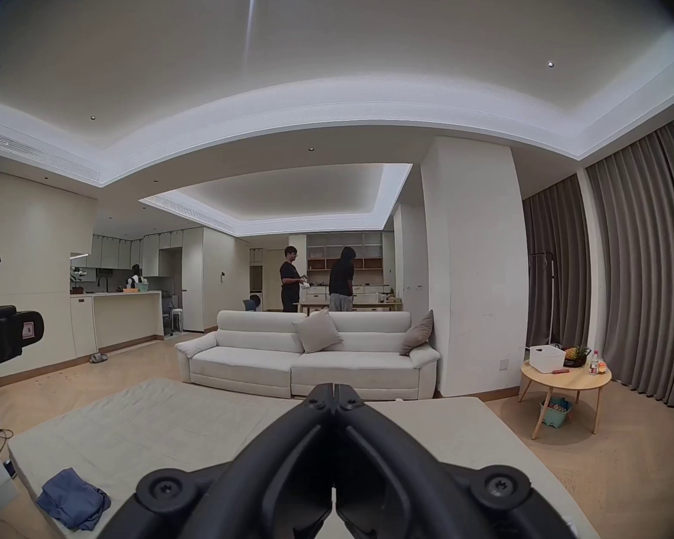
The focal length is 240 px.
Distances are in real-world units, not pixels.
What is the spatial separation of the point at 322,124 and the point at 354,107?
1.068ft

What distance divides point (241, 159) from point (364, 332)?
2284 millimetres

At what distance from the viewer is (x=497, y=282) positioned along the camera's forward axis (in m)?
1.775

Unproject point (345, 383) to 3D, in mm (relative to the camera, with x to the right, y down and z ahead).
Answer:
(78, 997, 1985)

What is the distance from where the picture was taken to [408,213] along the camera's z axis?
3.909 m

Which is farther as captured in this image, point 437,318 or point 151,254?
point 151,254

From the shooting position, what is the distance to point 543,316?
2.738 metres

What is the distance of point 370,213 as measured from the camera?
5.594 meters

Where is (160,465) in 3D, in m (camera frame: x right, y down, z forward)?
(-0.592, 0.649, 0.487)

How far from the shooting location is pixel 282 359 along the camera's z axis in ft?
7.462

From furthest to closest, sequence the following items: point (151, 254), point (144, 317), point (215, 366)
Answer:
1. point (151, 254)
2. point (144, 317)
3. point (215, 366)

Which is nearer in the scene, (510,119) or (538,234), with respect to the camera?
(510,119)

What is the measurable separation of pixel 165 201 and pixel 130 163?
4.913 feet

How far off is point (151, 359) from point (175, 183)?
2.545 m

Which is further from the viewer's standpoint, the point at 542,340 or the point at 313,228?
the point at 313,228

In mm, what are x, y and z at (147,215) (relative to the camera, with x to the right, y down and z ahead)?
(-3530, -1065, 3595)

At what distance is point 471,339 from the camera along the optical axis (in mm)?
1770

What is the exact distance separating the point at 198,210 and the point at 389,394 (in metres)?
4.773

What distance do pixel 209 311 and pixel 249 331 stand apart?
2.994 meters

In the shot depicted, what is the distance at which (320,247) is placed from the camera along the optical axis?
5819 millimetres

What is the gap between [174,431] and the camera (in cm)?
71.0

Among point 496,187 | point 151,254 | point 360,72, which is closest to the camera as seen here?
point 360,72

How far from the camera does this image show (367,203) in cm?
485.2
